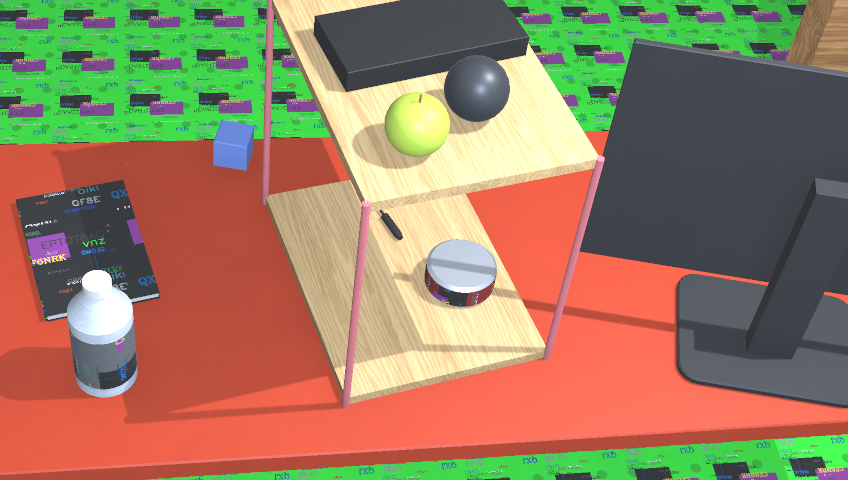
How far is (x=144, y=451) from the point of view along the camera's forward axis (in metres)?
1.483

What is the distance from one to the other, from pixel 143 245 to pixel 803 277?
0.773 meters

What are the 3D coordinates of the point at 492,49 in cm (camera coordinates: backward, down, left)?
(-145.9, -20.1, -7.2)

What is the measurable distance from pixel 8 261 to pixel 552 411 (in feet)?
2.182

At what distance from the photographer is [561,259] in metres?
1.737

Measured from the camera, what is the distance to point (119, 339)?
4.804 ft

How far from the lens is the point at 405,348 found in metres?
1.598

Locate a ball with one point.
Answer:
(476, 88)

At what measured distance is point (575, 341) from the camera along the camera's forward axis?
5.408 feet

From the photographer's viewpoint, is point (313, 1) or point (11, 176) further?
point (11, 176)

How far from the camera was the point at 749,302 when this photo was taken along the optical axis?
1.707m

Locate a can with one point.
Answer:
[460,273]

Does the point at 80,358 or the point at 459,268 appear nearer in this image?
the point at 80,358

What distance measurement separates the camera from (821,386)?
1628mm

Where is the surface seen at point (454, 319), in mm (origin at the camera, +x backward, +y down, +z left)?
(-1635, 94, -36)

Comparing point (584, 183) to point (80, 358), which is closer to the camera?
point (80, 358)

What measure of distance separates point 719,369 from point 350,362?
45.1 centimetres

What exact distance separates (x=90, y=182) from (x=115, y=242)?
0.388 feet

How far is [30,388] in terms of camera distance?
152.3 cm
